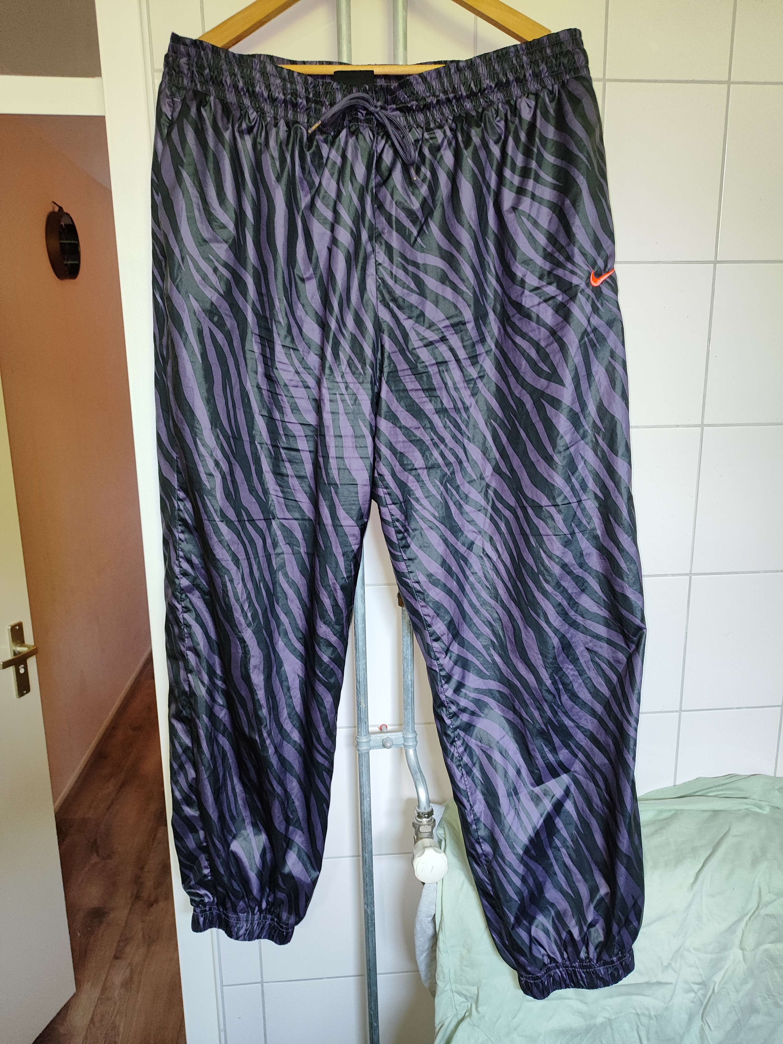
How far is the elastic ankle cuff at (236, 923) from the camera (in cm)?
96.7
